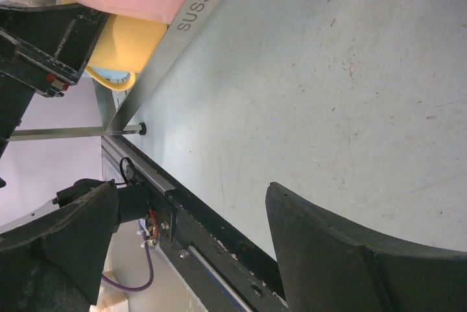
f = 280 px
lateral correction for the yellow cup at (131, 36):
left
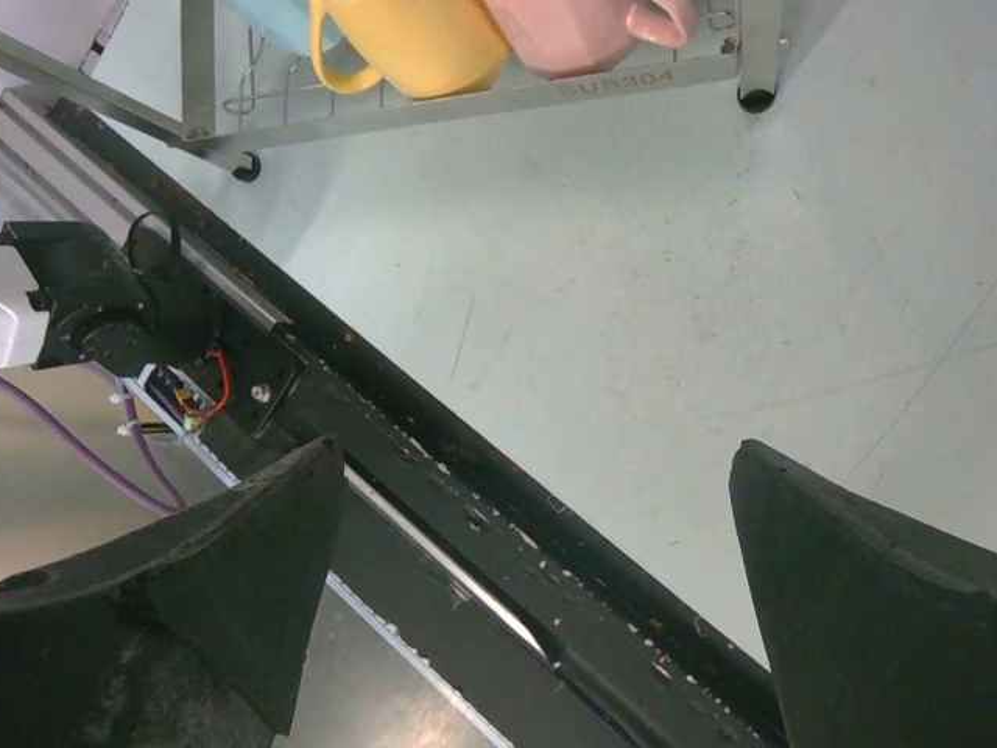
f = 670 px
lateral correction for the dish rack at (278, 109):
left
